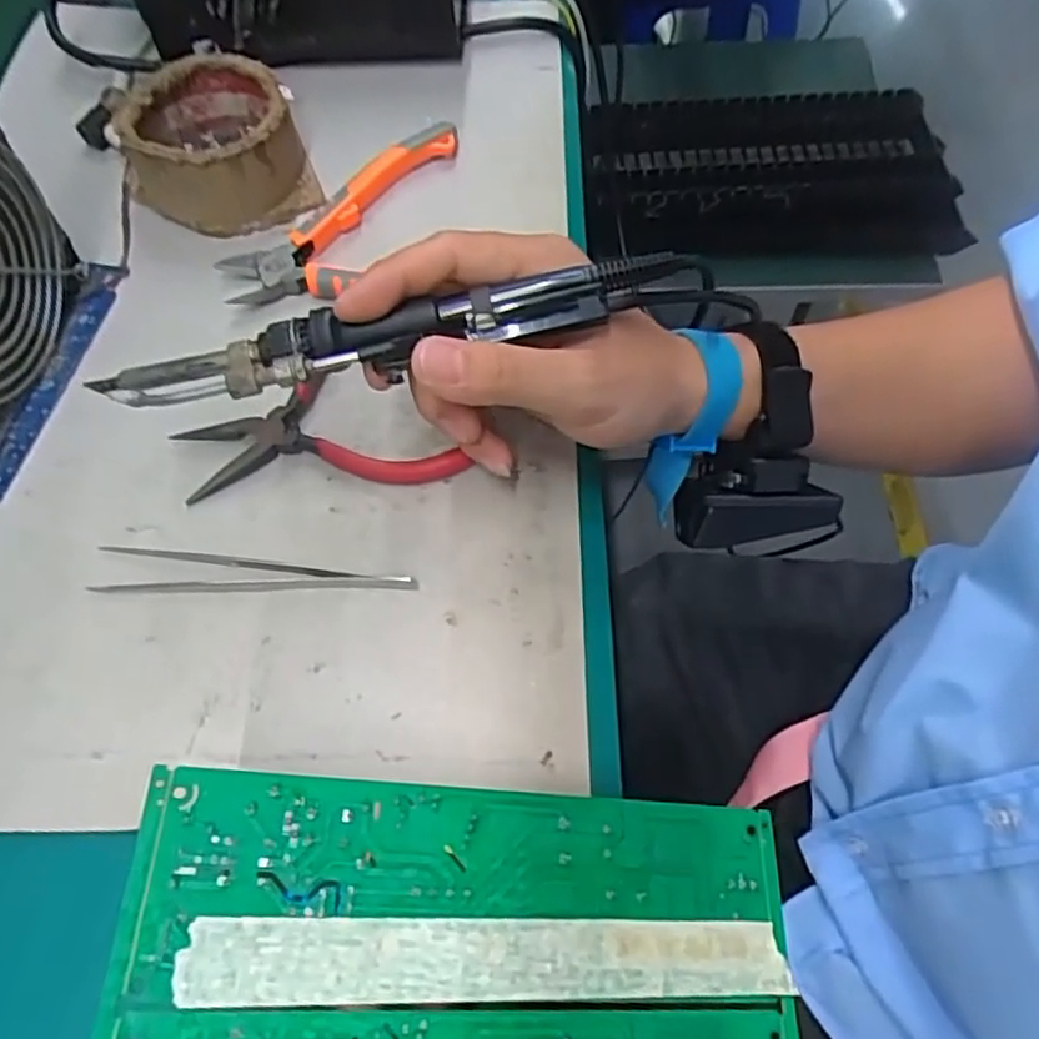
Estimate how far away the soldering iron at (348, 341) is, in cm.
28.9
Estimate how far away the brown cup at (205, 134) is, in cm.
41.5
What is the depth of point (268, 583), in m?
0.32
